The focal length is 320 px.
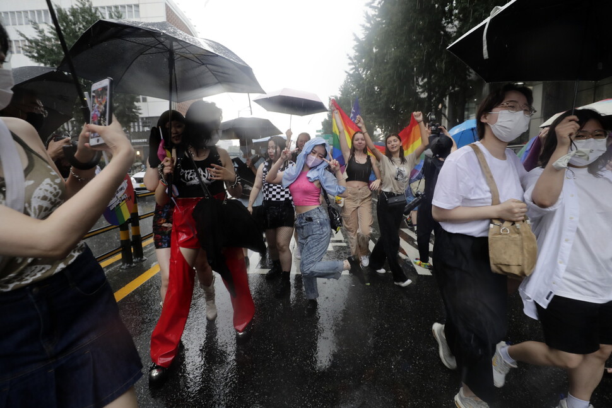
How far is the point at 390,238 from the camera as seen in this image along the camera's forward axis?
14.5ft

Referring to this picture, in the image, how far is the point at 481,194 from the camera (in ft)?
6.61

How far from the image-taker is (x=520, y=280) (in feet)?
6.59

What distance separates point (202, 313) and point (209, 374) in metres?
1.15

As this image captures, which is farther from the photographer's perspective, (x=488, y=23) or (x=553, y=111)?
(x=553, y=111)

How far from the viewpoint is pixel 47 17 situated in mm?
38344

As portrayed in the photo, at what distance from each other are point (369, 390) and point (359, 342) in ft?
2.12

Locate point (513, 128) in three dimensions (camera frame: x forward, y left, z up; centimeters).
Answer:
(205, -133, 49)

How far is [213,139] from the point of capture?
2916 millimetres

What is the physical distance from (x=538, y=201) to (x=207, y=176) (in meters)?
2.50

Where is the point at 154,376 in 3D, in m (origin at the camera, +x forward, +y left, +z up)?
(2.44, 1.16, -1.32)

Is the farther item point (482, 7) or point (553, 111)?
point (553, 111)

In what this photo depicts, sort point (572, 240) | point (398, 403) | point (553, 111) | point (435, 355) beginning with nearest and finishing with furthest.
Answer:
point (572, 240)
point (398, 403)
point (435, 355)
point (553, 111)

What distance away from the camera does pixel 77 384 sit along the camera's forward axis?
119 centimetres

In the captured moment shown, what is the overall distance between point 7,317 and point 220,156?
2157 mm

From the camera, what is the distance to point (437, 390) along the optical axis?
7.91ft

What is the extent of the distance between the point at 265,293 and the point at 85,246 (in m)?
3.01

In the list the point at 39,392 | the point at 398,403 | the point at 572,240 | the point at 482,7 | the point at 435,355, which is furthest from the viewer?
the point at 482,7

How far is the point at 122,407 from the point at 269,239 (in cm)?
337

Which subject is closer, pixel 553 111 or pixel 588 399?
pixel 588 399

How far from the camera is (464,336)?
81.2 inches

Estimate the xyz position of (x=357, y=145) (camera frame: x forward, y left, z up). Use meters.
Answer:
(4.86, -0.78, 0.88)

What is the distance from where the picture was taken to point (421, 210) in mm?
4629
